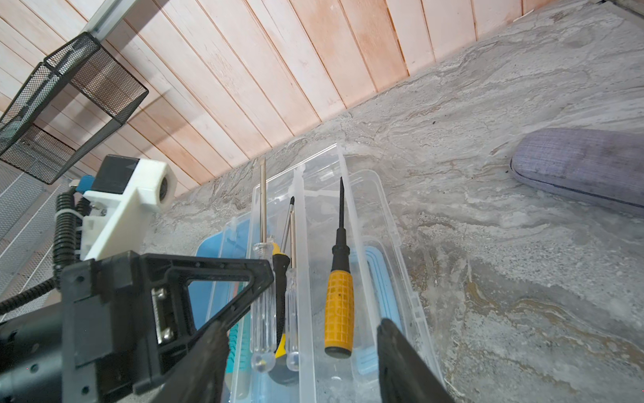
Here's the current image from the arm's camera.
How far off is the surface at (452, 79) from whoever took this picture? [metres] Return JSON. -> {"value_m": 0.444}
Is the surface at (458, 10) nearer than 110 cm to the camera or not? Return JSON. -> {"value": true}
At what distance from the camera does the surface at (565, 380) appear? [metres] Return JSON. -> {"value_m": 0.227}
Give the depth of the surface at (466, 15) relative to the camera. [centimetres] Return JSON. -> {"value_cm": 46.1}
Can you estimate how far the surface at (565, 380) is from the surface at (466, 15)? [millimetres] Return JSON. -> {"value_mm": 491}
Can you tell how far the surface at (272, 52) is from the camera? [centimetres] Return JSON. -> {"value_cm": 50.2}
